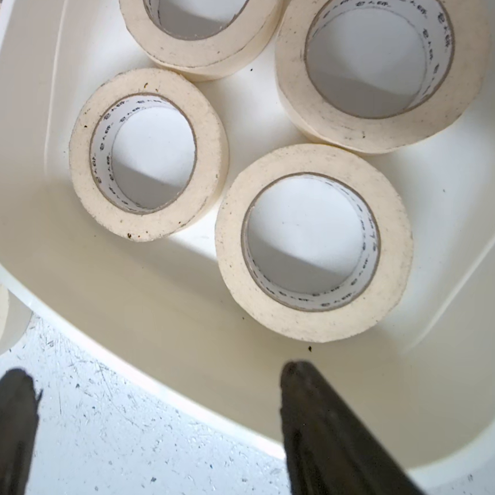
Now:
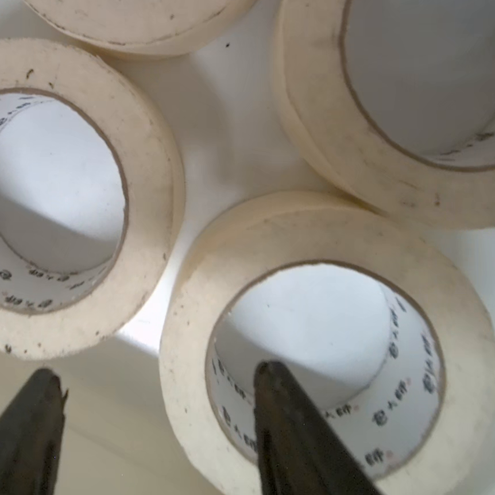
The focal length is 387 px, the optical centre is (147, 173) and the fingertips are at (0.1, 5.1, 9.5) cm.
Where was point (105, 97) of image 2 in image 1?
[184, 94]
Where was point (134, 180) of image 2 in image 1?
[199, 135]
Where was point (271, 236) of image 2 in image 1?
[274, 160]
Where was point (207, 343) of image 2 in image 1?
[241, 223]
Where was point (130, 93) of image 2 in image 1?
[197, 91]
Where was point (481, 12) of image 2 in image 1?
[399, 42]
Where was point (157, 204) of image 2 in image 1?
[212, 147]
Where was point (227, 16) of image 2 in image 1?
[248, 52]
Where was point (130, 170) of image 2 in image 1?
[197, 130]
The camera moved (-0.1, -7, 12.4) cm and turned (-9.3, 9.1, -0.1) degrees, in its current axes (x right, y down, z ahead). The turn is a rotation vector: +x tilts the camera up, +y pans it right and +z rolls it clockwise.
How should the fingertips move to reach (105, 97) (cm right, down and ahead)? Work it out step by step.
Same point in image 1: (184, 94)
Lens distortion: small, but non-square pixels can throw off triangulation
Estimated depth ≈ 13.6 cm
Right of the camera ≈ -1.5 cm
Down from the camera ≈ -2.5 cm
From the fingertips = (right, down, depth) − fingertips = (-1.5, -2.5, 13.6) − (0.1, 5.1, 9.5) = (-1.6, -7.6, 4.1) cm
Would closing now pinch that exact spot? no
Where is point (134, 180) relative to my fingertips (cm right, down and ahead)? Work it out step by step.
Same point in image 1: (199, 135)
Lens distortion: small, but non-square pixels can throw off triangulation
Estimated depth ≈ 13.7 cm
Right of the camera = (x − centre x) × depth / focal length = (134 − 147) × 13.7 / 387 = -0.5 cm
Down from the camera = (y − centre y) × depth / focal length = (180 − 173) × 13.7 / 387 = 0.2 cm
From the fingertips = (right, down, depth) − fingertips = (-0.5, 0.2, 13.7) − (0.1, 5.1, 9.5) = (-0.6, -4.9, 4.2) cm
Would closing now pinch that exact spot? no
